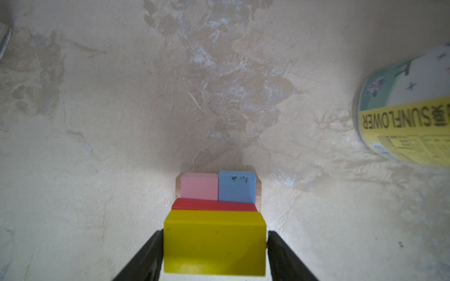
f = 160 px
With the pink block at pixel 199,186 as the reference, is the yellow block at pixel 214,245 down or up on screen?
down
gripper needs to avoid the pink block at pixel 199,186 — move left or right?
right
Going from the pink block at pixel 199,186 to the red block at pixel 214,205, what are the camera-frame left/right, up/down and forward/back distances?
1 cm to the right, 1 cm down and 1 cm back
